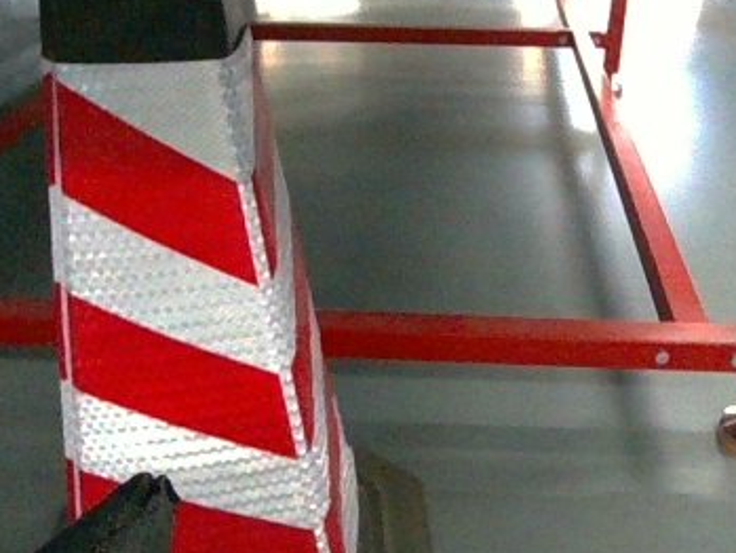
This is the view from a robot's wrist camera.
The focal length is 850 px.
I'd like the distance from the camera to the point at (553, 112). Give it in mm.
That's 1886 mm.
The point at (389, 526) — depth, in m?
Its depth is about 0.793 m.
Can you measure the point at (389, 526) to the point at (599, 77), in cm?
Roughly 113.6 cm.
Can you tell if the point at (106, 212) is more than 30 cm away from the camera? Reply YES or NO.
YES
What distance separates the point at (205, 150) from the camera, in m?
0.503 m from the camera.
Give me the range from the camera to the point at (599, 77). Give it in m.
Its depth is about 1.636 m.
